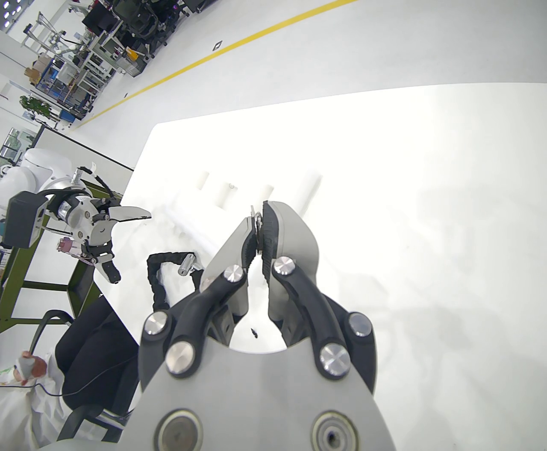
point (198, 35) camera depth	7.9 feet
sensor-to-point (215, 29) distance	7.2 feet
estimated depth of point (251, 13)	6.1 feet
